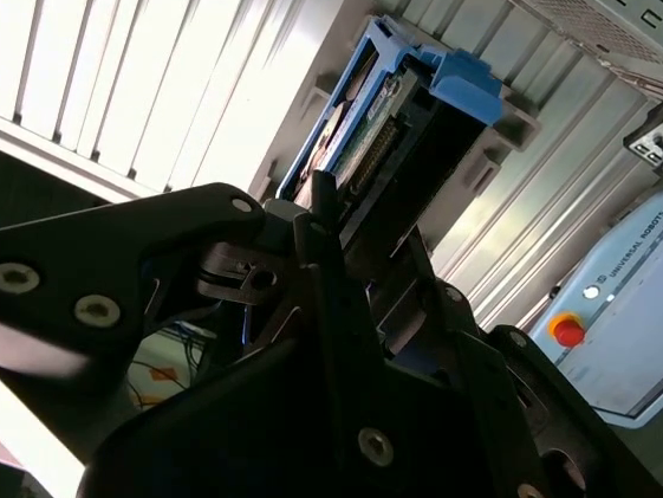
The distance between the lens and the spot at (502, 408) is 8.8 centimetres.
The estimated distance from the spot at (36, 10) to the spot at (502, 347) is 48.1 centimetres.
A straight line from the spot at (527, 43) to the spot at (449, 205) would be 16.1 centimetres long.
